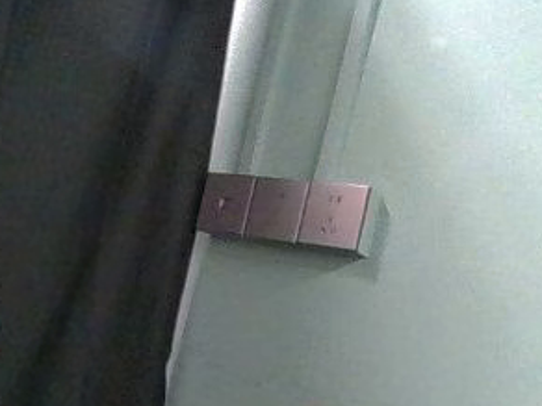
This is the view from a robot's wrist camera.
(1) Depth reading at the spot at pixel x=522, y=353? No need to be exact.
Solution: 81 cm
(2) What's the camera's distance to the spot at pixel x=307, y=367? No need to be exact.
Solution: 93 cm
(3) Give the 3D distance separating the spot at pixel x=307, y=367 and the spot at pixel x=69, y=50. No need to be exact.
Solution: 50 cm
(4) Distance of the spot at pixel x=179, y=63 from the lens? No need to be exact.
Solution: 104 cm
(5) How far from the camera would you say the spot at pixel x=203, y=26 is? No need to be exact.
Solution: 106 cm
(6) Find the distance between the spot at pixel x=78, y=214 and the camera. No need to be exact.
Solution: 92 cm
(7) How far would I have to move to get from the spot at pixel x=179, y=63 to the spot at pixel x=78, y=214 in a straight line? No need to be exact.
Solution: 26 cm
